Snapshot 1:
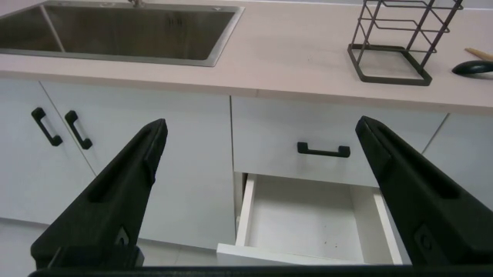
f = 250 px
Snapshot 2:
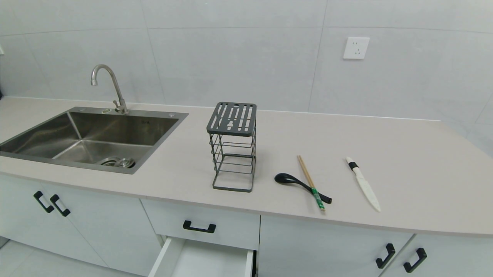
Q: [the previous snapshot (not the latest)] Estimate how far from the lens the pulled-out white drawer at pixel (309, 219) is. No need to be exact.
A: It's about 69 centimeters away.
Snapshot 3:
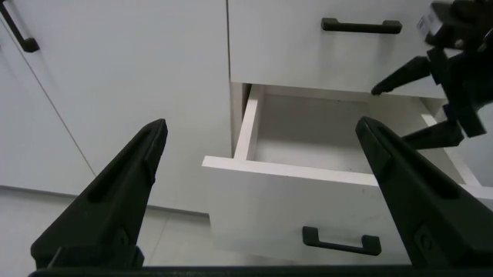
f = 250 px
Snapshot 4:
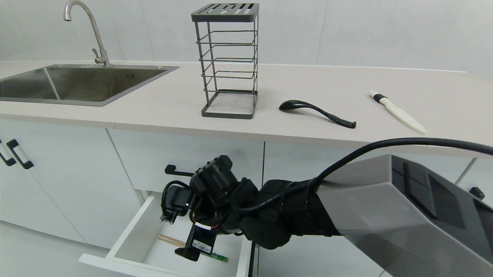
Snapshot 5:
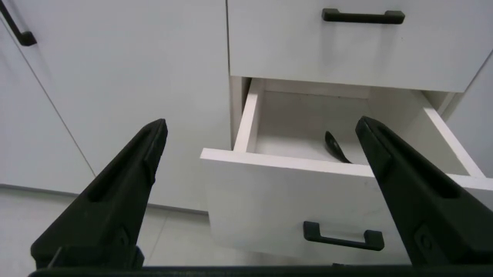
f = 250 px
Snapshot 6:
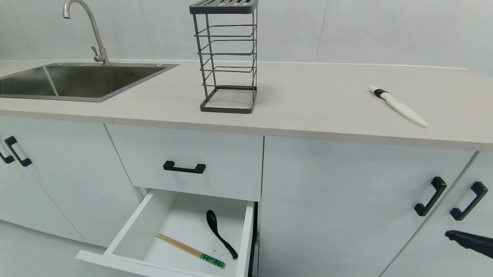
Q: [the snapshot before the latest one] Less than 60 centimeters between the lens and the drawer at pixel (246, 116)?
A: yep
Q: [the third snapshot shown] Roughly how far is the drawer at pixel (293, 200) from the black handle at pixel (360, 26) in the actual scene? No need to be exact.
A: 24 centimeters
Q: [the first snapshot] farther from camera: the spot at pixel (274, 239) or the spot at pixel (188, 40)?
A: That would be the spot at pixel (188, 40).
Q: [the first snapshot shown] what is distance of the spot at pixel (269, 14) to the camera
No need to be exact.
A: Looks like 76 centimeters.
